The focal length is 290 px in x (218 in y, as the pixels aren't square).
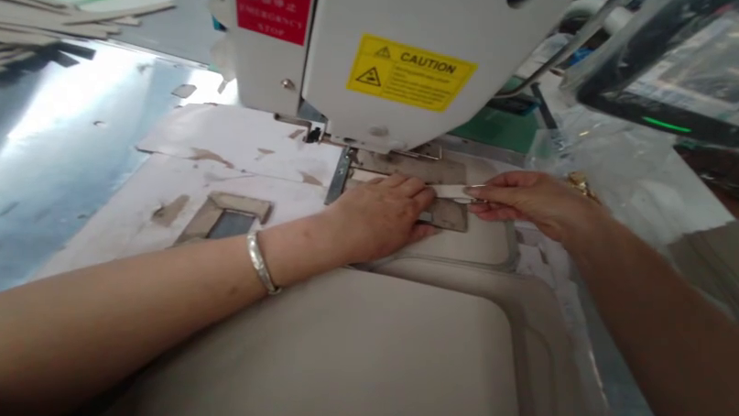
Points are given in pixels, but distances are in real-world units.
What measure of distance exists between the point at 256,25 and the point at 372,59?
0.06 meters

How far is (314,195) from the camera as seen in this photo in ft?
0.99

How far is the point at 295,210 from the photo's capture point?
0.28 meters

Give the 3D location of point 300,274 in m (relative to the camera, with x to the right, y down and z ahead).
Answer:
(-0.046, 0.057, 0.205)

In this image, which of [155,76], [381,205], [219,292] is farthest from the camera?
[155,76]

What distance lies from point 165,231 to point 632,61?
1.435 ft

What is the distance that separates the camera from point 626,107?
0.900 ft

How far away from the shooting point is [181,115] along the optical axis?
1.002 ft

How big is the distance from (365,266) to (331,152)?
0.17 metres

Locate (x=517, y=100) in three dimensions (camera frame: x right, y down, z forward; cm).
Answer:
(25.1, -24.2, 46.4)

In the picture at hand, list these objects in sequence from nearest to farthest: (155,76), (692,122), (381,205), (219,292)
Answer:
1. (219,292)
2. (381,205)
3. (692,122)
4. (155,76)

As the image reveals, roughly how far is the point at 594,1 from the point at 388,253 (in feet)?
2.03

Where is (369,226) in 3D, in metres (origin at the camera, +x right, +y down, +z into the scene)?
(0.000, 0.018, 0.234)

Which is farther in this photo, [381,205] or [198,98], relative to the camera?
[198,98]

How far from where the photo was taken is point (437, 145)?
0.38 m

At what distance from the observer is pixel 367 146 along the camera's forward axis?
24.2 cm

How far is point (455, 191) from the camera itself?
340mm

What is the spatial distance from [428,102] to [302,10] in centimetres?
9.1

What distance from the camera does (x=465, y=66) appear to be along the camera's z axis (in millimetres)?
139

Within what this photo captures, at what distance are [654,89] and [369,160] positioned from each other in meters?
0.29

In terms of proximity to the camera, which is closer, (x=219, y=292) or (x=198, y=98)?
(x=219, y=292)

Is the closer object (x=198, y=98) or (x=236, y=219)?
(x=236, y=219)

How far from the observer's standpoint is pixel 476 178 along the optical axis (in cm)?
38.5
